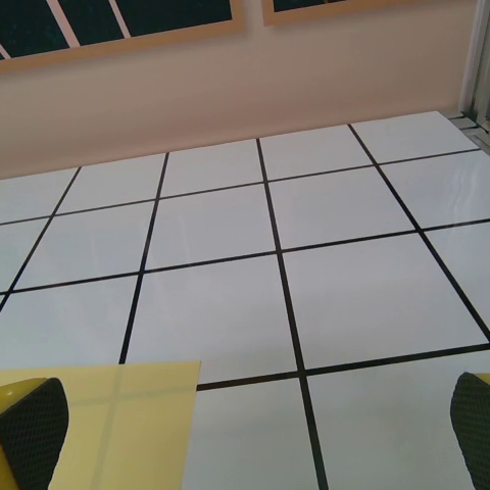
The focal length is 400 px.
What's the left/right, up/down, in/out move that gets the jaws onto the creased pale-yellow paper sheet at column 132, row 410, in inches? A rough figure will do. It's 2 in left, 4 in down and 3 in forward.
